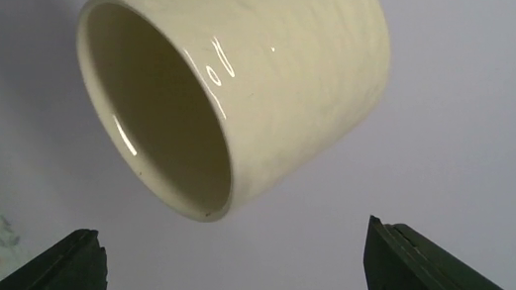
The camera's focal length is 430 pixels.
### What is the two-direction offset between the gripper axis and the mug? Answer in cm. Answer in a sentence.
You'd go 0.3 cm to the left and 3.2 cm up.

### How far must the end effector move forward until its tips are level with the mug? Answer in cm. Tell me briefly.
The mug: 4.5 cm.

